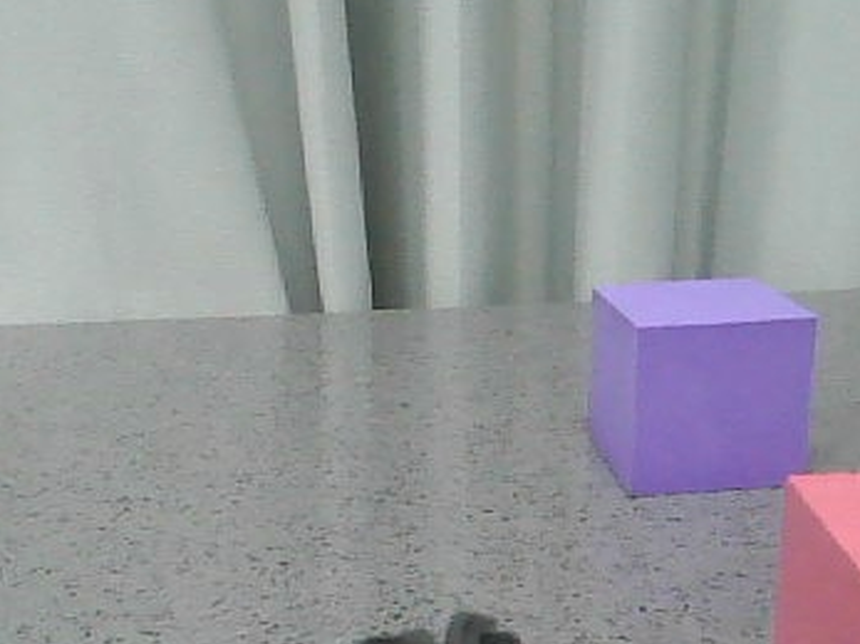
<question>How wide is the purple cube where the fingers would close on it, in millimeters? Digits only.</question>
<answer>78</answer>
<question>Estimate depth: the purple cube. In millimeters, please. Digits only.</question>
<answer>401</answer>
